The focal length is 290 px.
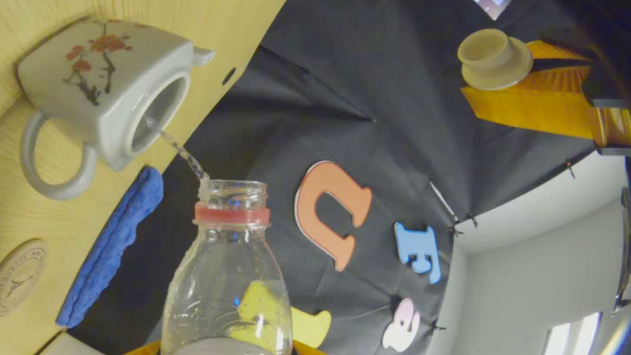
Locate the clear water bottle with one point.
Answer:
[225, 309]

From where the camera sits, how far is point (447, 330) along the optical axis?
129.6 centimetres

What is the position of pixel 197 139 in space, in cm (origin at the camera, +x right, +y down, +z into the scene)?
(-30.8, -12.3, 70.1)

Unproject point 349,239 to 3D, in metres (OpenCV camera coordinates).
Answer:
(0.121, 0.230, 0.936)

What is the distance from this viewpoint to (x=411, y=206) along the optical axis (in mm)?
1272

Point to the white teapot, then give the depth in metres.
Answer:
[89,87], 0.064 metres

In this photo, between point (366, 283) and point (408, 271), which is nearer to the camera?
point (366, 283)

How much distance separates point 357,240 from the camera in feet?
3.15

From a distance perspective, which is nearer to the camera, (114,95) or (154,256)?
(114,95)

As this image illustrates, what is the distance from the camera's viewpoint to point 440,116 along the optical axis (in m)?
0.93

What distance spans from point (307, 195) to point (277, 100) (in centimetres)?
37.7

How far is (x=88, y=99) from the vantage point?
0.208 feet

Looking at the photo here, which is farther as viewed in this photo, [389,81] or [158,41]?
[389,81]

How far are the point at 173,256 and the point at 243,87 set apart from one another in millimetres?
625

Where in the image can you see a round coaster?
[16,279]

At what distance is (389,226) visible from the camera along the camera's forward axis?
3.658ft

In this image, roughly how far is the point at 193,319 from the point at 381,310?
102.8 centimetres

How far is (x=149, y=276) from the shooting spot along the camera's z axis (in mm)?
508

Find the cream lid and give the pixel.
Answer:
(491, 56)

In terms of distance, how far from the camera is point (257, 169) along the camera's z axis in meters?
0.78

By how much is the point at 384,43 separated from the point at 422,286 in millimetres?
1117
